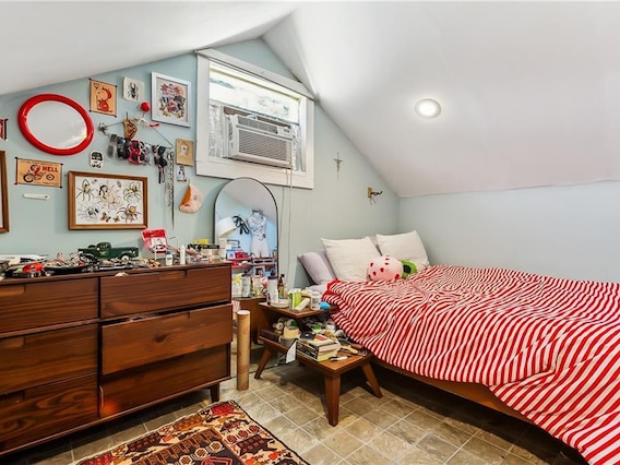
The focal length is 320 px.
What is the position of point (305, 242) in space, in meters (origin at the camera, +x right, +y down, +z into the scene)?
(-0.05, 0.09, 2.97)

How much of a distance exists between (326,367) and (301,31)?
240cm

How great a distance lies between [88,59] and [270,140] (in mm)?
1322

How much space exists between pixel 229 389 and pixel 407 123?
2.58 m

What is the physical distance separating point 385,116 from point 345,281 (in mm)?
1551

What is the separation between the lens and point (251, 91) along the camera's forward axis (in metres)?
2.74

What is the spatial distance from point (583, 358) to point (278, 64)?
282 centimetres

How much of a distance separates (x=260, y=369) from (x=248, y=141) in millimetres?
1666

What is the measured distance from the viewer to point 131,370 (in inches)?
59.9

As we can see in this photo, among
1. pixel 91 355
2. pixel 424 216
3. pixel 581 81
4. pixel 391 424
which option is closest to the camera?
pixel 91 355

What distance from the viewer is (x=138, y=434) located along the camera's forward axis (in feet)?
5.03

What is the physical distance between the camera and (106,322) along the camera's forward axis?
142 centimetres

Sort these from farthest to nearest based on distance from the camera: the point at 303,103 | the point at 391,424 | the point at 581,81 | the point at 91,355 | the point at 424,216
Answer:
the point at 424,216
the point at 303,103
the point at 581,81
the point at 391,424
the point at 91,355

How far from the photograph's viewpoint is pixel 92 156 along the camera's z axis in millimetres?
1809

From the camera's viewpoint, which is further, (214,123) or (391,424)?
(214,123)

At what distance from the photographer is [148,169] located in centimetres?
203

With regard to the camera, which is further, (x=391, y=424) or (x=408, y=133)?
(x=408, y=133)

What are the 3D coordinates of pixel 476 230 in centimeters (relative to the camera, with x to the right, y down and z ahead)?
(168, -2, 335)

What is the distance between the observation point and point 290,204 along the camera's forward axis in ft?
9.35

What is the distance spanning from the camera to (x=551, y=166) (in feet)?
9.07

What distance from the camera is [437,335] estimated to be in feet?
5.74

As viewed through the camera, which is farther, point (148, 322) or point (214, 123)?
point (214, 123)

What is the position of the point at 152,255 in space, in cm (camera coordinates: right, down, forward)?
(-99, 15, 199)
